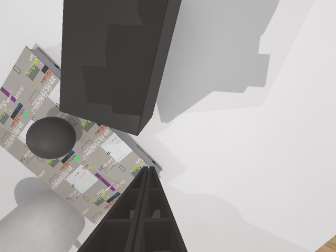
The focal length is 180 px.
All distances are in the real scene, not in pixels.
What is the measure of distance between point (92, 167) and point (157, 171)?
0.073 m

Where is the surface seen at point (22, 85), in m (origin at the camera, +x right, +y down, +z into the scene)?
(-0.143, -0.040, 0.178)

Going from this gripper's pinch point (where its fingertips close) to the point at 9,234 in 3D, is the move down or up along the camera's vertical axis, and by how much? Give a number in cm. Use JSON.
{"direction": "down", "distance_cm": 7.7}

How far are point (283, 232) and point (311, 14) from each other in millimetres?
222

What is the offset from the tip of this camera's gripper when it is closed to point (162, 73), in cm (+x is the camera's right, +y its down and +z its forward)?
(0.8, -8.1, 4.8)

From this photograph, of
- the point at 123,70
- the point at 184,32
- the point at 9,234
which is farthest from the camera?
the point at 9,234

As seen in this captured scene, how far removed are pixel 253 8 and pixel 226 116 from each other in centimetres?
8.9

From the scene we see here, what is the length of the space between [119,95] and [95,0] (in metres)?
0.058

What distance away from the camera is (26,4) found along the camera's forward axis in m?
0.164

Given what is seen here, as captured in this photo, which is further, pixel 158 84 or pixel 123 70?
pixel 158 84

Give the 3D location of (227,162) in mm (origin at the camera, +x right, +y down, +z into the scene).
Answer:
(63, 38, 189)

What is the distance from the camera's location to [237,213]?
0.690ft

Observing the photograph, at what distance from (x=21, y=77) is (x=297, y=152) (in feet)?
0.910

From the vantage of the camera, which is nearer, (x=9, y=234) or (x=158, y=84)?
(x=158, y=84)

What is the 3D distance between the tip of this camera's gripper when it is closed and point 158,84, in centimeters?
8.0

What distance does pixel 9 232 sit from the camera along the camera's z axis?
18.4cm

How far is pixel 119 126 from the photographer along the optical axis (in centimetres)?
13.6

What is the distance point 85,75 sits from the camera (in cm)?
12.6

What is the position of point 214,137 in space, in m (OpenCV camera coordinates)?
(0.047, 0.011, 0.182)

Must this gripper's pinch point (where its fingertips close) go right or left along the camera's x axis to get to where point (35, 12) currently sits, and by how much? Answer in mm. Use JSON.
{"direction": "left", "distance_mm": 108}

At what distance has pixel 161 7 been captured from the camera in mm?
105

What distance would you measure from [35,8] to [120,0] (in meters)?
0.113

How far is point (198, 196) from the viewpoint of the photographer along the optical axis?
21.0 cm

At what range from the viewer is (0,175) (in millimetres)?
248

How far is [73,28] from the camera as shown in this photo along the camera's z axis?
0.381 ft

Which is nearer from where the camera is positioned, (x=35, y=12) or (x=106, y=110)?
(x=106, y=110)

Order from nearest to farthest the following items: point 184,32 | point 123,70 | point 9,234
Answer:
1. point 123,70
2. point 184,32
3. point 9,234
